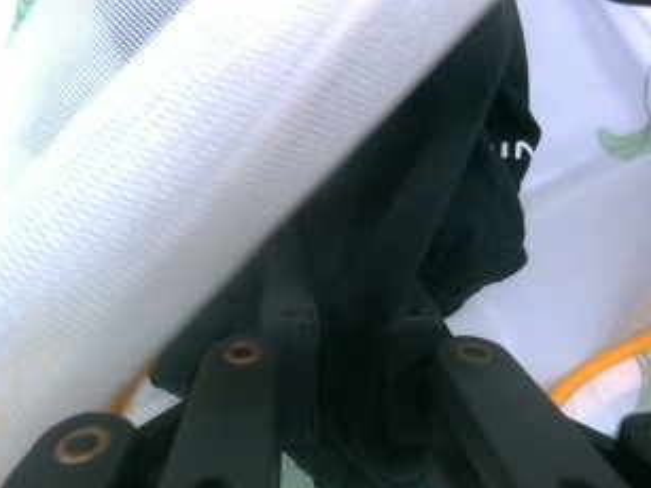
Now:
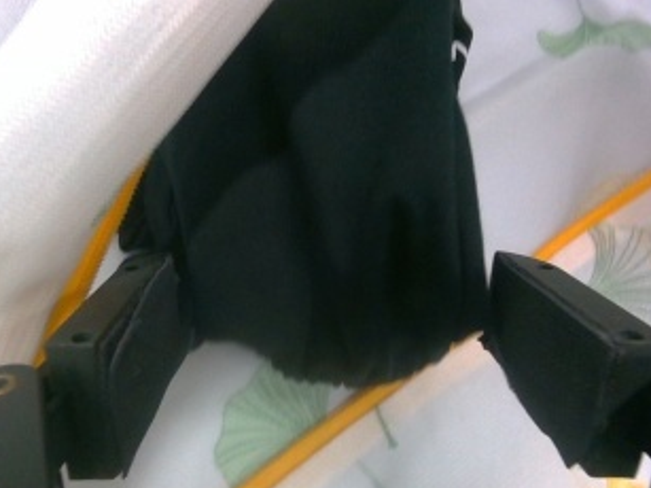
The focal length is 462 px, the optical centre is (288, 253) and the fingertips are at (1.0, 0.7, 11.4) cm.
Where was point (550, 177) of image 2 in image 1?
[600, 289]
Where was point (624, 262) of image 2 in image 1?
out of view
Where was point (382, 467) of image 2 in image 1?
out of view
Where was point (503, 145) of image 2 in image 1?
[556, 245]
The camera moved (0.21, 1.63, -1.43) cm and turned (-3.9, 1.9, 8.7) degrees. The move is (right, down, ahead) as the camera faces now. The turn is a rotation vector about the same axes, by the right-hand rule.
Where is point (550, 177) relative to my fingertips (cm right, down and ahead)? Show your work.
In image 1: (600, 289)
Lens distortion: small
With the camera's turn undone = (600, 289) rotated by (3.9, -1.9, -8.7) degrees = (578, 212)
Shift in y = 212 - 177 = 35 px
Pixels from centre = 212 - 253 = -41 px
Depth = (focal length × move down - pixels from centre × move ahead) / shift = (462 × 1.63 - (-41) × (-1.43)) / 35 = (753.06 - 58.63) / 35 = 694.43 / 35 = 19.8 cm
Right of the camera = (x - centre x) × depth / focal length = (550 - 288) × 19.8 / 462 = 11.2 cm
Down from the camera = (y - centre y) × depth / focal length = (177 - 253) × 19.8 / 462 = -3.3 cm
From the fingertips = (right, down, depth) - fingertips = (11.2, -3.3, 19.8) - (1.0, 0.7, 11.4) = (10.2, -4.0, 8.4) cm
Between the fingers? no
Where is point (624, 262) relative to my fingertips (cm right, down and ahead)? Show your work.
In image 1: out of view, so can't triangulate
Estimated depth ≈ 18.6 cm
Right of the camera ≈ 13.7 cm
Down from the camera ≈ 0.4 cm
From the fingertips = (right, down, depth) - fingertips = (13.7, 0.4, 18.6) - (1.0, 0.7, 11.4) = (12.7, -0.3, 7.2) cm
Between the fingers? no
